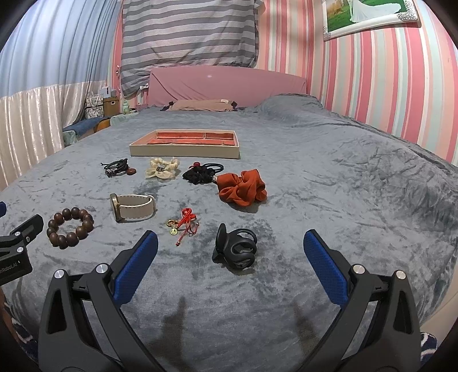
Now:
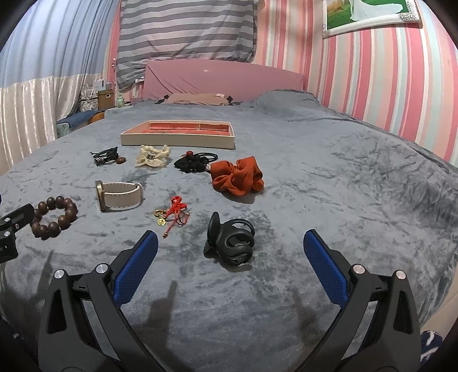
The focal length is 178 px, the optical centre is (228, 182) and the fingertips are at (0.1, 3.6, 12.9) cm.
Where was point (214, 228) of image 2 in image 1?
[221, 237]
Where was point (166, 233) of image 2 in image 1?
[178, 242]
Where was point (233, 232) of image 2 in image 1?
[238, 240]
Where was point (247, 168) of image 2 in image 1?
[250, 181]
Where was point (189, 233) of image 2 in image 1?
[199, 241]
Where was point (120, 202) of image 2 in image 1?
[134, 213]
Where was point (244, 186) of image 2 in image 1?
[248, 198]
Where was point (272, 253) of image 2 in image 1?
[273, 258]
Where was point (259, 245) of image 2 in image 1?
[261, 251]
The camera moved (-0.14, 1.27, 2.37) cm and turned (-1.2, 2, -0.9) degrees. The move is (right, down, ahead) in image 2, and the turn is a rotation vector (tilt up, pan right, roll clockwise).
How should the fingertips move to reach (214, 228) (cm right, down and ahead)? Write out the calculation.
Same point in image 1: (221, 237)
Lens distortion: small
With the camera's turn undone = (221, 237) rotated by (1.2, -2, 0.9) degrees = (214, 233)
Disparity in y = 233 − 228 = 5 px, too small to triangulate
Estimated depth ≈ 15.9 cm
Right of the camera = (x − centre x) × depth / focal length = (214 − 228) × 15.9 / 178 = -1.3 cm
Down from the camera = (y − centre y) × depth / focal length = (228 − 182) × 15.9 / 178 = 4.1 cm
Offset = (right, down, depth) − fingertips = (-1.3, 4.1, 15.9) − (0.1, 3.6, 12.9) = (-1.4, 0.5, 3.0) cm
Between the fingers? no
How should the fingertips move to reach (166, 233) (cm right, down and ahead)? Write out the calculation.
Same point in image 1: (178, 242)
Lens distortion: small
With the camera's turn undone = (178, 242) rotated by (1.2, -2, 0.9) degrees = (171, 238)
Disparity in x = 171 − 166 = 5 px, too small to triangulate
Estimated depth ≈ 18.2 cm
Right of the camera ≈ -6.9 cm
Down from the camera ≈ 5.7 cm
Offset = (right, down, depth) − fingertips = (-6.9, 5.7, 18.2) − (0.1, 3.6, 12.9) = (-7.0, 2.1, 5.3) cm
Between the fingers? no
